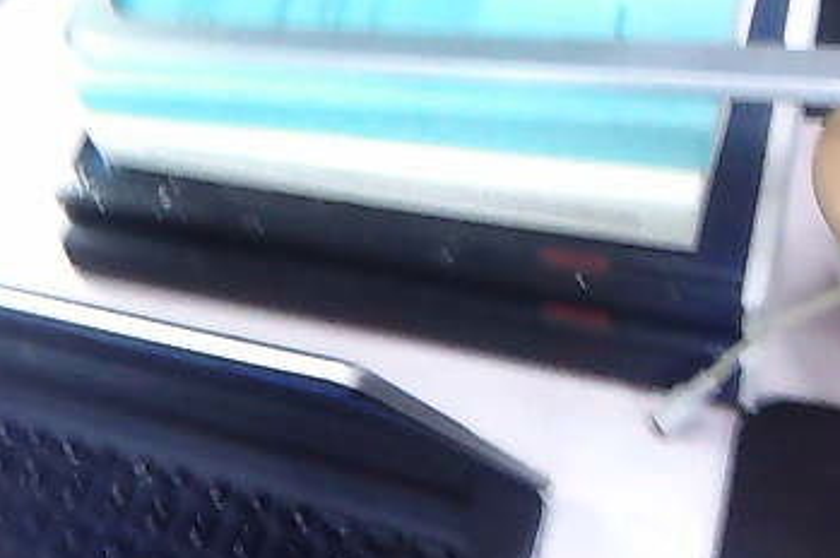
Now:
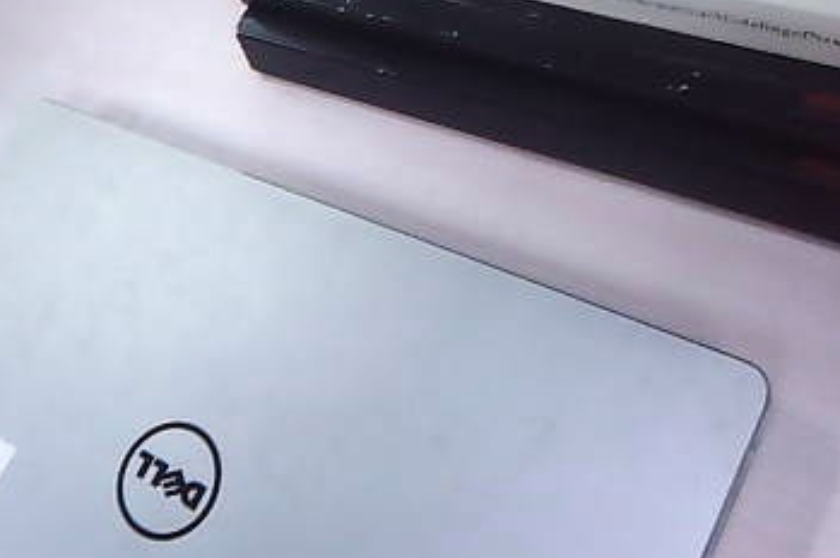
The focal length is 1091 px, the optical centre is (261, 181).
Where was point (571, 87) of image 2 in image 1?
[359, 264]
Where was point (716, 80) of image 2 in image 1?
[472, 248]
